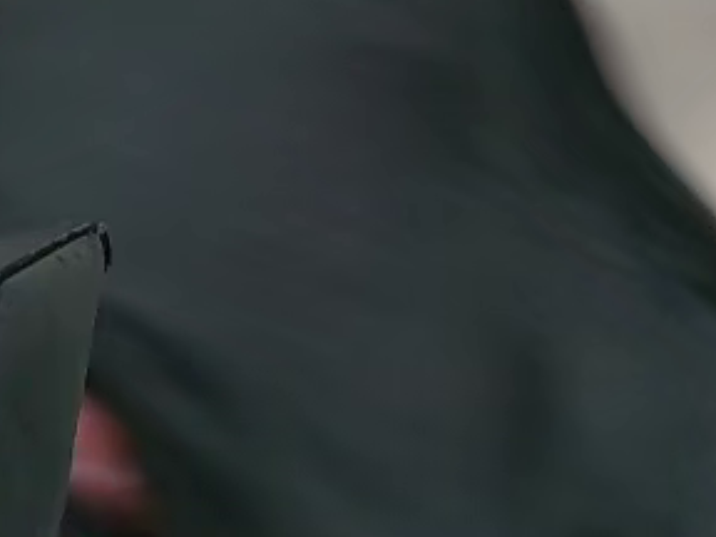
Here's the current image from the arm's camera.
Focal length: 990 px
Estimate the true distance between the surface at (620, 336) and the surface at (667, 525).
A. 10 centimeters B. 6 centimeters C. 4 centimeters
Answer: C.
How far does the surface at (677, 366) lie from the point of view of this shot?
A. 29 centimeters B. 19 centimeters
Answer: B.
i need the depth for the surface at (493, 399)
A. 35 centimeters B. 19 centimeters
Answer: B.
